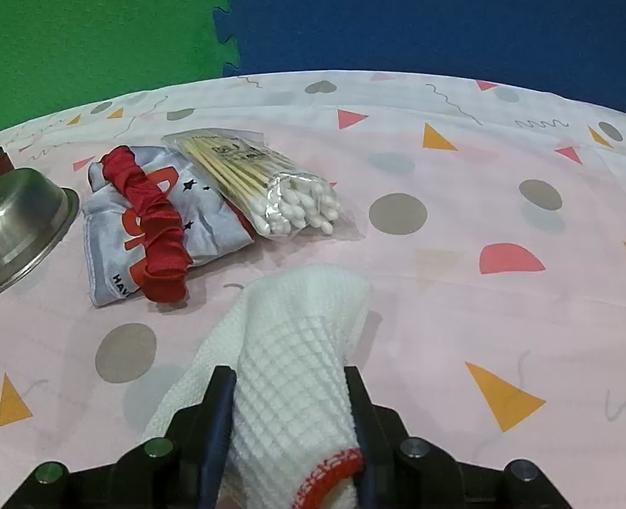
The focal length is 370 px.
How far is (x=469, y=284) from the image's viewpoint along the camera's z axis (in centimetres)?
16.0

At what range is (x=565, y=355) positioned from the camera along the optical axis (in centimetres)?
12.8

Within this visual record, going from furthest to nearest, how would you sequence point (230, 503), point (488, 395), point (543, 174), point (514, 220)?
point (543, 174) > point (514, 220) > point (488, 395) > point (230, 503)

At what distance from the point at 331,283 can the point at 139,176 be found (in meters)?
0.140

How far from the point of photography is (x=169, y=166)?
21.2 cm

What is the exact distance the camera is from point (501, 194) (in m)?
0.208

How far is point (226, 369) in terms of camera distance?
106 mm

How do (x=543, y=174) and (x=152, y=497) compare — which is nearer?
(x=152, y=497)

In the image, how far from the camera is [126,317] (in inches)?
6.33

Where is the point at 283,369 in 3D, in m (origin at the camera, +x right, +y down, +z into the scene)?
(-0.008, 0.031, 0.097)

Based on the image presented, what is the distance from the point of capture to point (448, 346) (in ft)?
0.456

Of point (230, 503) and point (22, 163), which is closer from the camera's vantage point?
point (230, 503)

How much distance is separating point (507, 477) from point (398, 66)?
40.0 cm

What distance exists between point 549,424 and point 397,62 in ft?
1.224

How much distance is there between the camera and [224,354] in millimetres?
120

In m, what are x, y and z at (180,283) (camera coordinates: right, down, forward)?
(-0.058, 0.013, 0.156)

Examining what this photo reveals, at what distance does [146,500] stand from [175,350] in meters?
0.096
